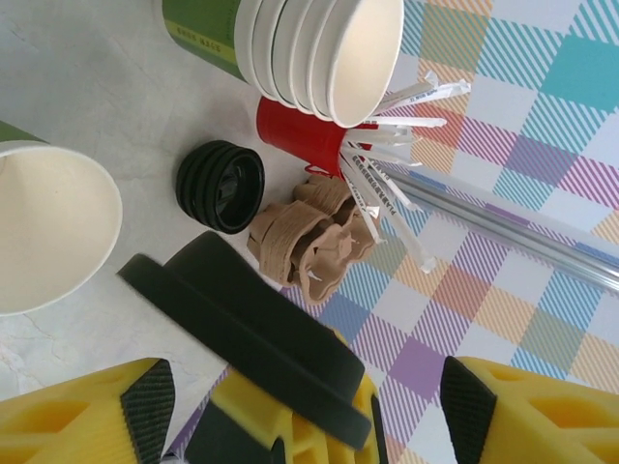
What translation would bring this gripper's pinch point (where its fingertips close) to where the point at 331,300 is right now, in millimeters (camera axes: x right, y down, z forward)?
(57, 108, 719)

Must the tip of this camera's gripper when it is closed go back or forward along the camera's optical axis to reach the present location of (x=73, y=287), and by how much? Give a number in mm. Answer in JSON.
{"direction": "forward", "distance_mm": 116}

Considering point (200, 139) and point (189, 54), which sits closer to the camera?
point (189, 54)

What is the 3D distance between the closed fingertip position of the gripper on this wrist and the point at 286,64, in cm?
19.1

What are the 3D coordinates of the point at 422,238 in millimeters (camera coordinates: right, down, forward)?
(260, 11, 836)

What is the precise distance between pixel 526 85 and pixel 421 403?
55.6 cm

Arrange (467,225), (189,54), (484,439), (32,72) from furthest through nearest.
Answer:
(467,225)
(189,54)
(32,72)
(484,439)

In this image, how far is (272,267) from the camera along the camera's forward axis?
1.683 feet

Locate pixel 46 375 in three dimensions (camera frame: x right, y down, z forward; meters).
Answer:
(-0.248, 0.138, 0.363)

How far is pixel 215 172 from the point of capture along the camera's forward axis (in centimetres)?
35.2

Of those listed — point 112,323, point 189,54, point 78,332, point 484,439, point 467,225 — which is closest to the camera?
point 484,439

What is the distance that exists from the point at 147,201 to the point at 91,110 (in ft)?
0.34

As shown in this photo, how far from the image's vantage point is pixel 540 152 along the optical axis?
1.940ft

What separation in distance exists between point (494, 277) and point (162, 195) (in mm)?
672

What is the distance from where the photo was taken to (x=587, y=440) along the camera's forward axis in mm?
56

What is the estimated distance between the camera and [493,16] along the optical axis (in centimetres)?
46.3

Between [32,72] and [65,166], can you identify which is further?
[32,72]

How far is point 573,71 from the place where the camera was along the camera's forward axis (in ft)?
1.51

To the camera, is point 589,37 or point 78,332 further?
point 589,37

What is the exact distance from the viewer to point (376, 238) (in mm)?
439

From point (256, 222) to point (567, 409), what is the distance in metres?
0.47

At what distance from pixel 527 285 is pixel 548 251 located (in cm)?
7.8

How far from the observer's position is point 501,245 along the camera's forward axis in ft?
2.62

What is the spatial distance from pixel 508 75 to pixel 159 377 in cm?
58.9

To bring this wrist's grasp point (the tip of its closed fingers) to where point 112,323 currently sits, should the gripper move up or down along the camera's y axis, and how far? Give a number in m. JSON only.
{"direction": "down", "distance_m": 0.062}

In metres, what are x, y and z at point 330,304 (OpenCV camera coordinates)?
(0.056, 0.152, 0.807)

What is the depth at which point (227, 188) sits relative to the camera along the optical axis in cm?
39.4
